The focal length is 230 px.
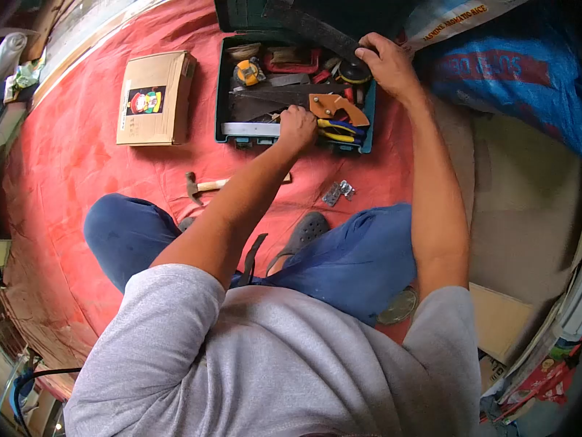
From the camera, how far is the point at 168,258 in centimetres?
20.8

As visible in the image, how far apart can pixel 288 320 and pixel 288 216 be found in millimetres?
435

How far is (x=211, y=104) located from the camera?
54.5cm

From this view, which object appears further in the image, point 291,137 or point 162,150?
point 162,150

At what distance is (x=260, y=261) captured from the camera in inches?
28.43

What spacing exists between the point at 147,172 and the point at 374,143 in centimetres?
69.3

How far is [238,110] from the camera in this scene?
1.793 ft

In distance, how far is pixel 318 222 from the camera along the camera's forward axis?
656 millimetres

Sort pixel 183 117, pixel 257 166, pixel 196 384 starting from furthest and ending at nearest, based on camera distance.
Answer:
1. pixel 183 117
2. pixel 257 166
3. pixel 196 384

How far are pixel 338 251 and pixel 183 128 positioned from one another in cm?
52.3

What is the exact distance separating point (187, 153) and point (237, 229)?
1.453 ft

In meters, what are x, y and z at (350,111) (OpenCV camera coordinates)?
(0.156, -0.276, 0.517)

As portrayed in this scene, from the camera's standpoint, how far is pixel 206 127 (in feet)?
1.852

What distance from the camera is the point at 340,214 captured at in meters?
0.683

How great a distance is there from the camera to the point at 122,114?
0.450 metres

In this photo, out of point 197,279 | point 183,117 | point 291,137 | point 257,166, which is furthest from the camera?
point 183,117

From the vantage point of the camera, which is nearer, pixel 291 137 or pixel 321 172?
pixel 291 137

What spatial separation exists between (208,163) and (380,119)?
1.744ft

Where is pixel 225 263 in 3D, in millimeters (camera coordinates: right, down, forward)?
(-73, 51, 240)

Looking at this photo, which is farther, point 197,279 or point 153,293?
point 197,279

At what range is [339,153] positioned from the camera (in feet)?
2.038

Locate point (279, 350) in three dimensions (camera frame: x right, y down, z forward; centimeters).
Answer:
(-1.0, 13.7, 20.4)

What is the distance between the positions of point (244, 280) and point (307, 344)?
0.212 meters
